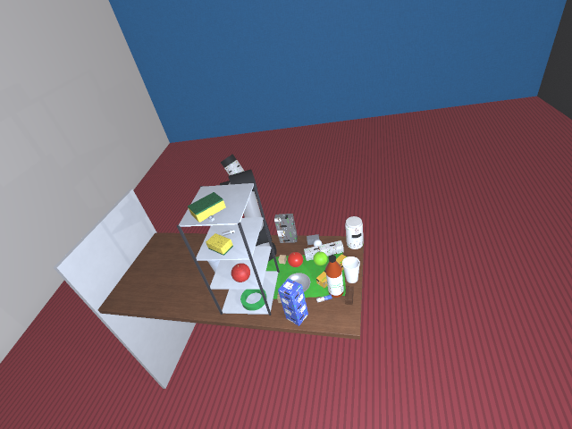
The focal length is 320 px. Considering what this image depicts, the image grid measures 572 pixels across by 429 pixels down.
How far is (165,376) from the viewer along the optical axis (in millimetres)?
2084

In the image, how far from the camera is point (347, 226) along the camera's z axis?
1.531 m

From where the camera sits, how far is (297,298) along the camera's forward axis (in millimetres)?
1237

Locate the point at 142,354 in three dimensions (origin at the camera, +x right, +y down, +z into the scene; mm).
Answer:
(-828, 808, 1875)

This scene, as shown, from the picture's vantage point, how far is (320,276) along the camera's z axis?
1.450 metres

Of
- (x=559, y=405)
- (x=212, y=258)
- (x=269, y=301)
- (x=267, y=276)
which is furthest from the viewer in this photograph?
(x=559, y=405)

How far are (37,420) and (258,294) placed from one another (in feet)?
6.023

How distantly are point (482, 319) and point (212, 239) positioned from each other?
1850 millimetres

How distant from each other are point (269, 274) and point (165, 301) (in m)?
0.507

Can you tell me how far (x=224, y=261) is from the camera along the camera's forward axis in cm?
143.1

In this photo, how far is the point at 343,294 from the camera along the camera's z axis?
140.1 cm

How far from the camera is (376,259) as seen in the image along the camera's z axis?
261.7cm

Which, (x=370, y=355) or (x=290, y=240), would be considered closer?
(x=290, y=240)

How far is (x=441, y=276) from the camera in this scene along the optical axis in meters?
2.388

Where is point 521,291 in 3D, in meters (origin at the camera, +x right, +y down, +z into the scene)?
(1.586, 0.521, 2.186)

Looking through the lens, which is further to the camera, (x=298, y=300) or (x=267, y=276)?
(x=267, y=276)

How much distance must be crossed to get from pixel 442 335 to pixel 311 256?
3.708 feet
